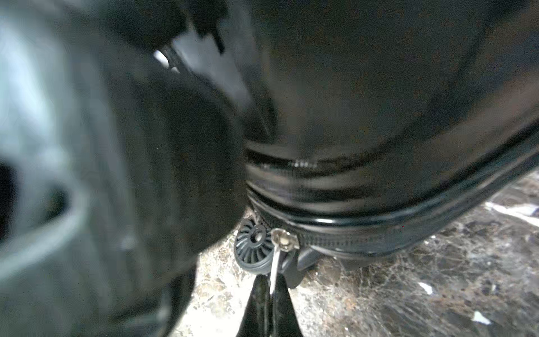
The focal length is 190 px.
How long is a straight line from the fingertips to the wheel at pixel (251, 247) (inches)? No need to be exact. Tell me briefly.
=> 3 inches in a straight line.
